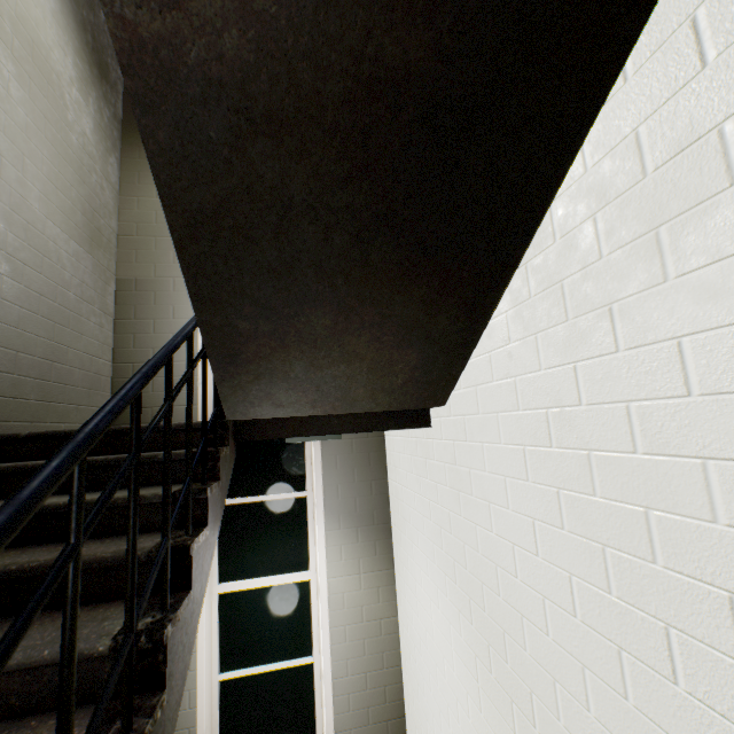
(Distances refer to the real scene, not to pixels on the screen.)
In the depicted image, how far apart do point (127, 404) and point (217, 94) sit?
3.05 feet

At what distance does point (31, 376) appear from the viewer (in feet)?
9.09

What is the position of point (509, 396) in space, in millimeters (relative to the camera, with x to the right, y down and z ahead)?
(724, 148, 1860)

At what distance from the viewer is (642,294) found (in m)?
1.14

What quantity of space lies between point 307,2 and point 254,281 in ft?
3.02

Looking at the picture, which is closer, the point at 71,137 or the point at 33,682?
the point at 33,682

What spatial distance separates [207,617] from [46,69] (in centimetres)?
526

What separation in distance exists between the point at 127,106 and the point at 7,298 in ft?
11.2

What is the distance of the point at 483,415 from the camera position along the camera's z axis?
6.97ft

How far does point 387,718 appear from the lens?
3.96 m

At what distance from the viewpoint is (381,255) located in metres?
1.58

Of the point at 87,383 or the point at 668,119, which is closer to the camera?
the point at 668,119

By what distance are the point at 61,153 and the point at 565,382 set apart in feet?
14.4

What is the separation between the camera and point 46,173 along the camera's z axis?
9.93 feet

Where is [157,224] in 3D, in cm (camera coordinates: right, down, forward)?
(-249, -170, 436)

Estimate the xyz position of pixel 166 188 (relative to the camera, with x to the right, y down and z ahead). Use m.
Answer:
(-0.68, -0.61, 1.25)

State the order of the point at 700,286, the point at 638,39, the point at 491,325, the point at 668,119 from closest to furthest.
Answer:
1. the point at 700,286
2. the point at 668,119
3. the point at 638,39
4. the point at 491,325

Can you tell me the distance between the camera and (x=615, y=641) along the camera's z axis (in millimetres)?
1286

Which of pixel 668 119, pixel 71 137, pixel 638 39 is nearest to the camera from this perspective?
pixel 668 119

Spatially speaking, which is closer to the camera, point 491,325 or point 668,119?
point 668,119

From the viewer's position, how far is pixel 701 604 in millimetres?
1006

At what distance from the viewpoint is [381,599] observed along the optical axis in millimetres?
4148

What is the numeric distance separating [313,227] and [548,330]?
1.06 metres
